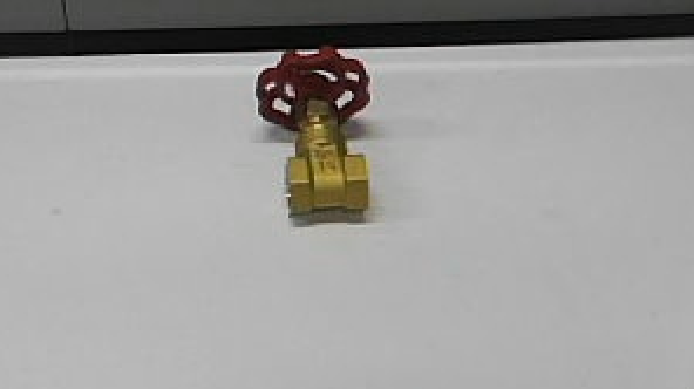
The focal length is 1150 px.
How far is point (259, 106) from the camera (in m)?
0.524
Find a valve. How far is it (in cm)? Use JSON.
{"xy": [308, 94], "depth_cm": 51.5}
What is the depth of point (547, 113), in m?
0.563
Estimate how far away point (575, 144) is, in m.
0.547
